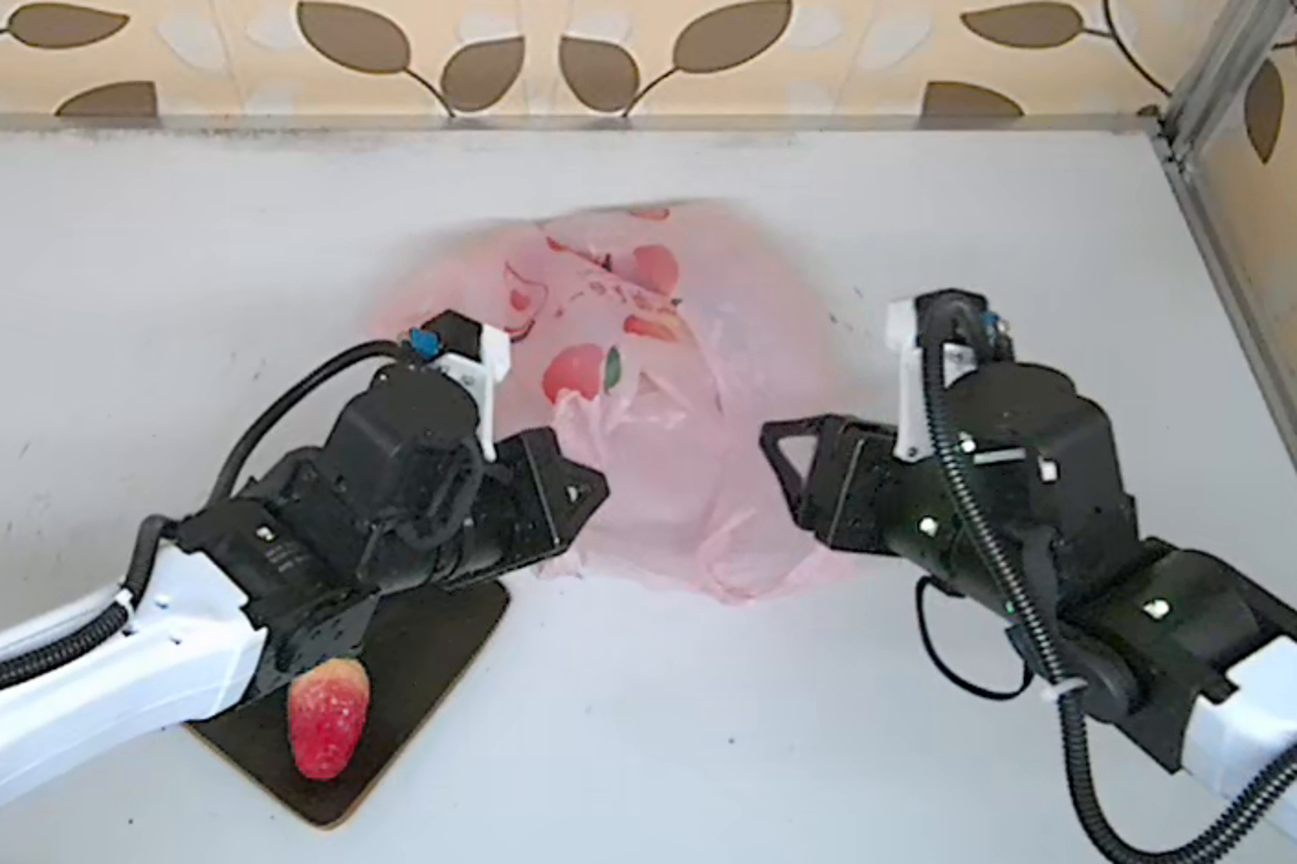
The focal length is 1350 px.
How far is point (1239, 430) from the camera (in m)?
1.03
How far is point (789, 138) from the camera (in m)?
1.23
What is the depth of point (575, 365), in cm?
93.5
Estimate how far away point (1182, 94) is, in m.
1.23
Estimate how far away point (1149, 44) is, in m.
1.20
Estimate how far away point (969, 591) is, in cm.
65.2
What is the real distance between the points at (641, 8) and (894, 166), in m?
0.27
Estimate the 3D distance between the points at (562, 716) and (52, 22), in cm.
72.6
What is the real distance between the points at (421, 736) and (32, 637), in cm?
41.5
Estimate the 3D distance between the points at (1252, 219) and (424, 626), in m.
0.84
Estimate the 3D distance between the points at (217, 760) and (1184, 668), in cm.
56.6
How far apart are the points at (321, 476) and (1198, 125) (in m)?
0.97
